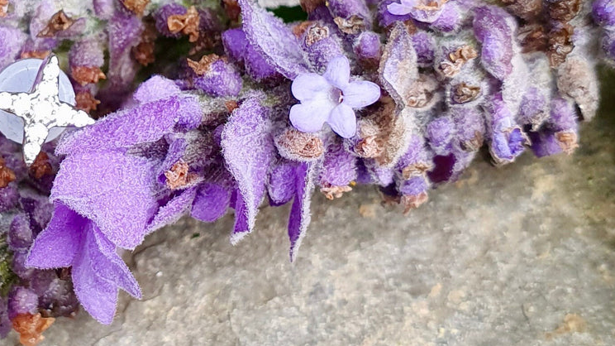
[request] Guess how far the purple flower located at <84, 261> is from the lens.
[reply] Approximately 11.0 cm
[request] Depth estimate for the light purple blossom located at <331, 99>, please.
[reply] Approximately 10.6 cm
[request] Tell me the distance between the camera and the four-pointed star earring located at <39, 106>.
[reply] Approximately 11.1 cm
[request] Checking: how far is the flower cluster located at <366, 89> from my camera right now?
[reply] Approximately 10.5 cm
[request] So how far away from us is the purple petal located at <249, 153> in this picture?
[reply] Approximately 10.6 cm
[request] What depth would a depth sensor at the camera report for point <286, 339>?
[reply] Approximately 11.9 cm
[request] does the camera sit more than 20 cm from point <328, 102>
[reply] No
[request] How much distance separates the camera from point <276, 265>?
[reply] Approximately 12.3 cm
